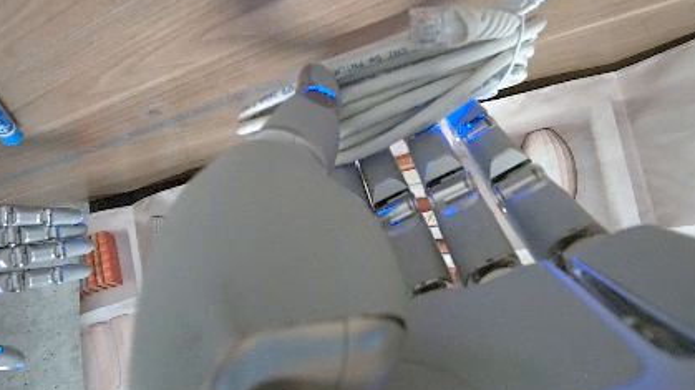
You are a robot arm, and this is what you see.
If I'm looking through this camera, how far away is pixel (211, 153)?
583 mm.
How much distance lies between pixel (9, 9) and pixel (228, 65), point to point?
134 mm.
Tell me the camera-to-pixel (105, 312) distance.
720 mm.
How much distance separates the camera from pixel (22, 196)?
673 mm.
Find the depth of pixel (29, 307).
782 mm.
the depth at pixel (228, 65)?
297 mm.
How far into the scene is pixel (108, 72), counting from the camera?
276 mm.
